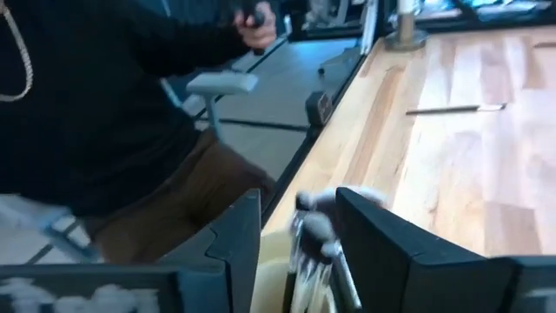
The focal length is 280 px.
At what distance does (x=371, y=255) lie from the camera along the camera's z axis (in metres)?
0.077

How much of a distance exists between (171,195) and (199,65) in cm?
31.6

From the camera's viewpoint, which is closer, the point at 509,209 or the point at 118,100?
the point at 509,209

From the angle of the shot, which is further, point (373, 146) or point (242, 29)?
point (242, 29)

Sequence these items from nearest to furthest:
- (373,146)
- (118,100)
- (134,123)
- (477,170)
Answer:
(477,170)
(373,146)
(118,100)
(134,123)

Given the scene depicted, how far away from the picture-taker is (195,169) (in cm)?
70.9

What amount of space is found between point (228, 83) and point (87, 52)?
0.409 meters

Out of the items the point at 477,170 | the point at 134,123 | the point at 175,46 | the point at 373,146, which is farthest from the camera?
the point at 175,46

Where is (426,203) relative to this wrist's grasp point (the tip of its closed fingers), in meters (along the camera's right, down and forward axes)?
(0.167, 0.039, 0.223)

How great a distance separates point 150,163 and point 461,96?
24.79 inches

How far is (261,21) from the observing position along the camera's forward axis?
1.773 ft

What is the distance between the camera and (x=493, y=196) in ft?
1.043

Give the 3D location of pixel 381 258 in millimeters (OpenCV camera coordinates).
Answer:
(27, 26, 71)

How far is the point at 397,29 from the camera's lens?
2.221ft

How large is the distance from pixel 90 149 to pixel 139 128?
10.2cm

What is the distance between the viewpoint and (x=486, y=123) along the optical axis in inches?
16.31

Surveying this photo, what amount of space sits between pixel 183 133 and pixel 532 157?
0.658 metres

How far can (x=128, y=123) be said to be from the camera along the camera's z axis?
0.585 meters

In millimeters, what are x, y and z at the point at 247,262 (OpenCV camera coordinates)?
(-8, 30, 79)

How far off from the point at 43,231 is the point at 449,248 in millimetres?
990

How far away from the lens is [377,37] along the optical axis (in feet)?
2.471

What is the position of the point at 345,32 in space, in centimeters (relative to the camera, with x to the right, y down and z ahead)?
(20.0, -35.1, 81.3)

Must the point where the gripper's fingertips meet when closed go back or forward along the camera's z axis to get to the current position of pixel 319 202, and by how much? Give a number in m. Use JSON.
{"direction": "forward", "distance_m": 0.096}

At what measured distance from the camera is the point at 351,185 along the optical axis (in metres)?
0.381

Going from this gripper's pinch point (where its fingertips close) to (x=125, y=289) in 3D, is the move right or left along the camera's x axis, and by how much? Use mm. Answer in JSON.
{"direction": "left", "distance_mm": 29}

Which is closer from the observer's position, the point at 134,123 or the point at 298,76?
the point at 134,123

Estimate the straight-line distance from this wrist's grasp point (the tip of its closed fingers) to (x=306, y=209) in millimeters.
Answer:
98
